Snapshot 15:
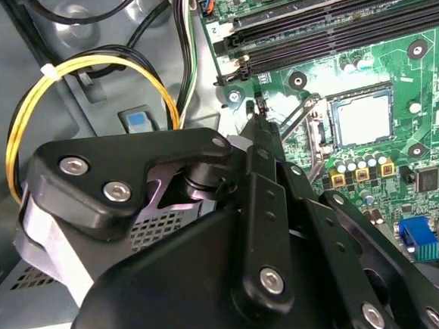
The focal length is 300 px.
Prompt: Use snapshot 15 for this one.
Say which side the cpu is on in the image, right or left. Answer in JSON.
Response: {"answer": "right"}

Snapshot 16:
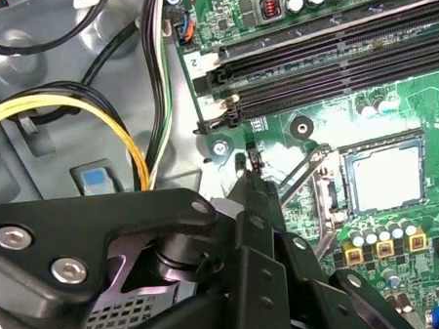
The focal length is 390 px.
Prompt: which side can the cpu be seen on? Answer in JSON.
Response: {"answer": "right"}

